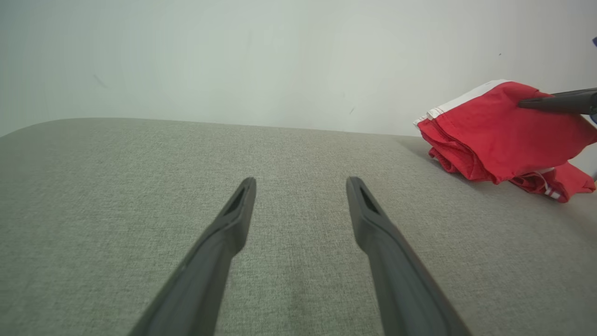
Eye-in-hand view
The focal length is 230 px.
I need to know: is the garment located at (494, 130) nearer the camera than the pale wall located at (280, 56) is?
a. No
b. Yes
b.
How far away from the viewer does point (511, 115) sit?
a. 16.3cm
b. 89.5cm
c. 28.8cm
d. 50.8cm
c.
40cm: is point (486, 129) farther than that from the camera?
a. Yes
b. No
b.
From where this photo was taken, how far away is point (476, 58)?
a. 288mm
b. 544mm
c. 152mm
b.
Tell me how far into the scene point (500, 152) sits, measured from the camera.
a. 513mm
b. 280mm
b.
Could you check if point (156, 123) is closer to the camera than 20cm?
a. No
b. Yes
a.
